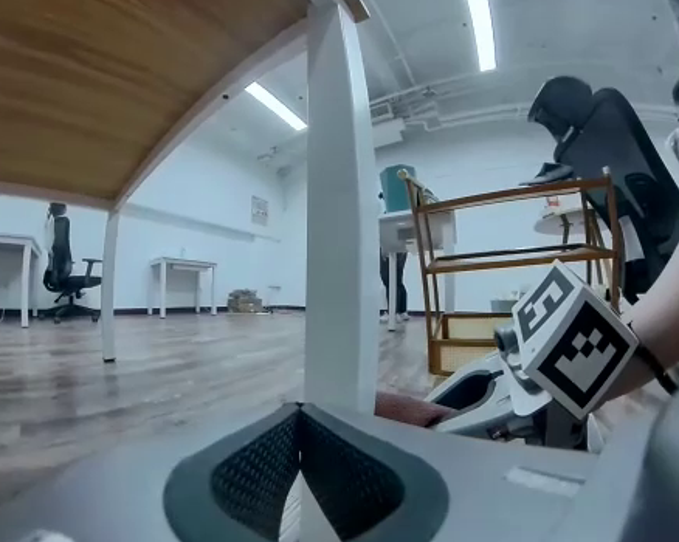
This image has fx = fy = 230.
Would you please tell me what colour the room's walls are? White
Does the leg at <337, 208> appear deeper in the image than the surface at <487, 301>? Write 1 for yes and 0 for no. 0
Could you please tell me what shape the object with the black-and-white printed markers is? It is shaped like a cube.
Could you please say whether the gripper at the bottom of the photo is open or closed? Closed, with its tips together
